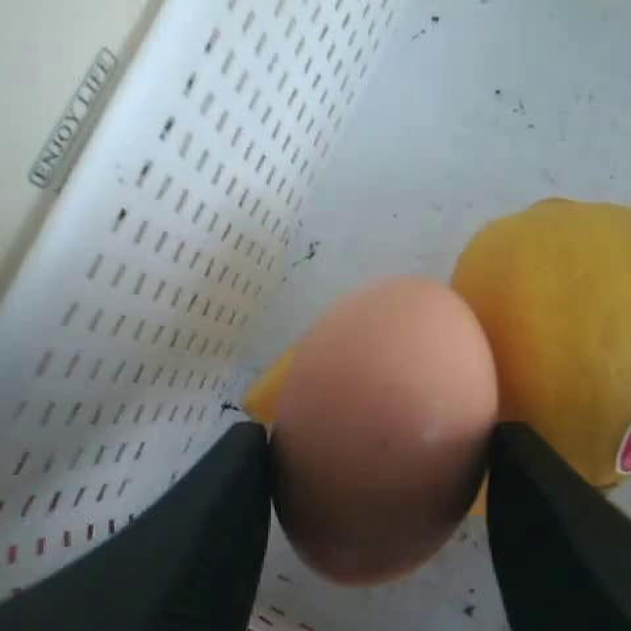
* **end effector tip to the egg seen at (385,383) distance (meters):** 0.02
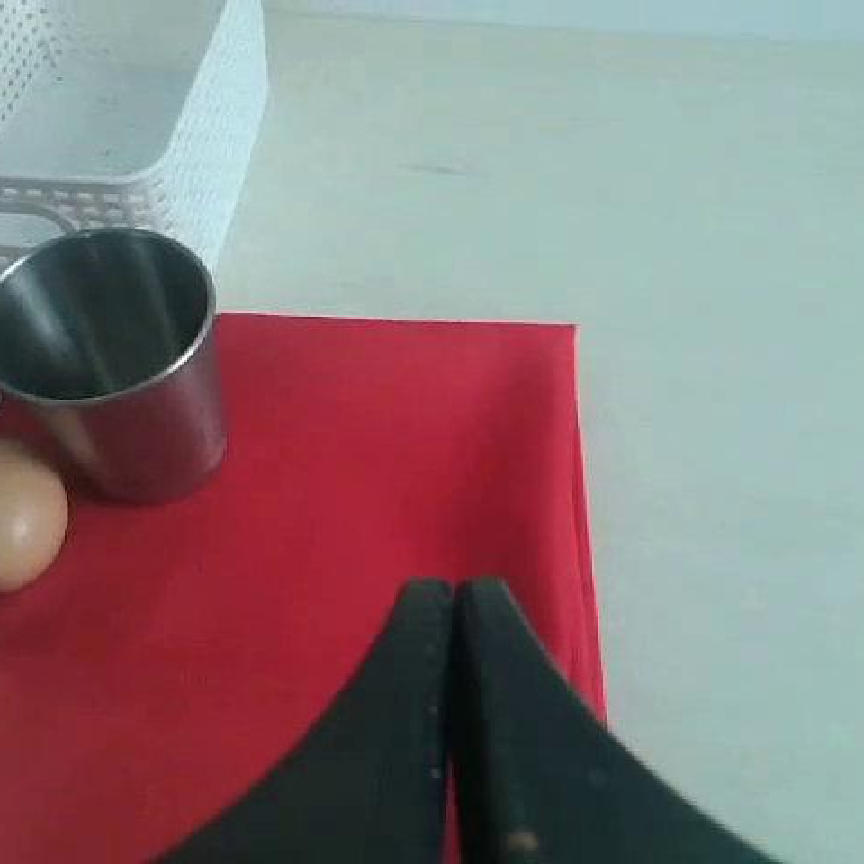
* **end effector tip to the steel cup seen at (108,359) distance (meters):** 0.27
